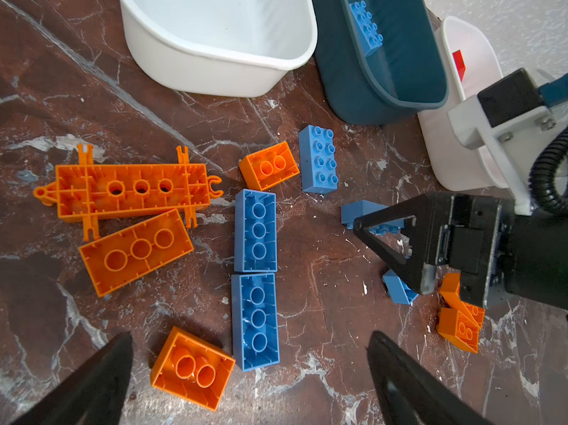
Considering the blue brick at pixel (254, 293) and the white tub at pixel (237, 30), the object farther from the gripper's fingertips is the white tub.
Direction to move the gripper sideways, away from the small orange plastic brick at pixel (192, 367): right.
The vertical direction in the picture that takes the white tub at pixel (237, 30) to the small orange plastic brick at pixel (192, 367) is down.
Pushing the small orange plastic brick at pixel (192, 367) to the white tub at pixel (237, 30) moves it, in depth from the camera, farther
